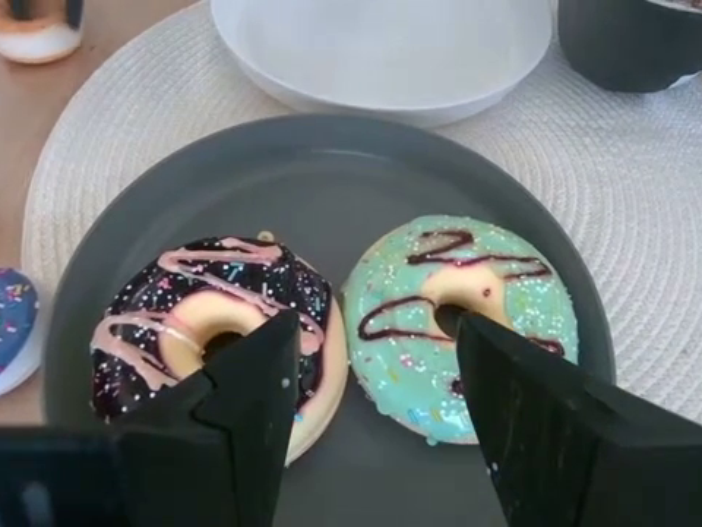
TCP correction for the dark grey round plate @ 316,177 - Left 20 millimetres, up 15 millimetres.
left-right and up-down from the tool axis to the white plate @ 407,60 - Right 31 millimetres, up 69 millimetres.
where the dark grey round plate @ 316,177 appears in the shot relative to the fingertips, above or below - Above.
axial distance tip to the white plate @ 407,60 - 203 millimetres.
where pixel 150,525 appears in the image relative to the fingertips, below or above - Below.
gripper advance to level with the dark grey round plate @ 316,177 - 124 millimetres.
